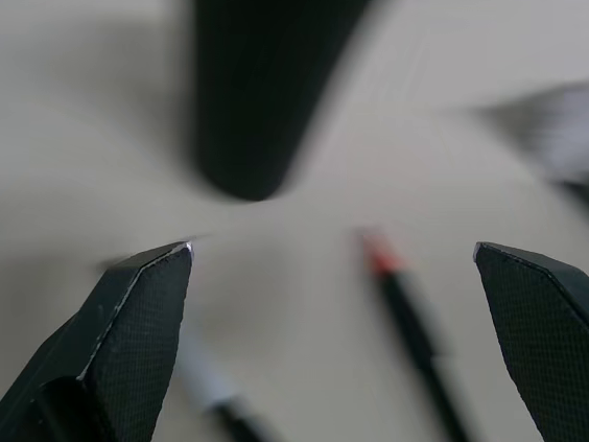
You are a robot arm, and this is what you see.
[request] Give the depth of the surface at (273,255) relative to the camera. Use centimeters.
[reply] 18.0 centimeters.
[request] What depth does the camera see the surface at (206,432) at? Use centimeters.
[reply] 13.2 centimeters.
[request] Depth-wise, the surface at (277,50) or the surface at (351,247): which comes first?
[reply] The surface at (277,50).
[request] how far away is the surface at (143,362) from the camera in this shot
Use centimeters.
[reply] 7.2 centimeters.
